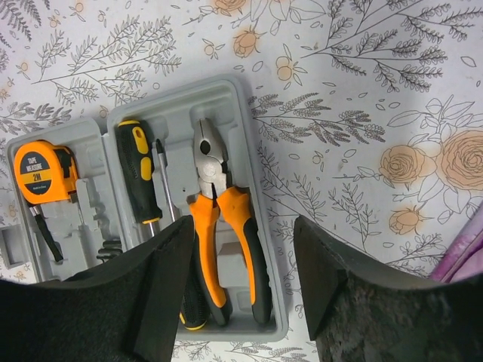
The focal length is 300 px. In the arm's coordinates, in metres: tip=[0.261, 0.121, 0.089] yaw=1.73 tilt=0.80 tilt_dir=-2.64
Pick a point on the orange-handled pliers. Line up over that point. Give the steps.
Orange-handled pliers: pixel (216, 197)
Going straight down, the gripper lands at: (279, 195)
Error right in the image ≈ -0.043 m
Error up in the image ≈ -0.001 m
Image right, in the arm's axes = (cos(yaw), sin(yaw)) = (cos(1.73), sin(1.73)) = (-0.159, 0.987)
Image up, in the arm's axes = (-sin(yaw), cos(yaw)) = (-0.987, -0.159)
Move = error right × image right + error up × image up = -0.043 × (-0.159, 0.987) + (-0.001) × (-0.987, -0.159) = (0.008, -0.042) m
Target = tip + move = (0.261, 0.121) + (0.008, -0.042) = (0.269, 0.079) m
Length of the move = √(0.008² + (-0.042)²) = 0.043 m
Lined up to begin with (within 0.02 m)? 0.043 ≥ 0.02, so no
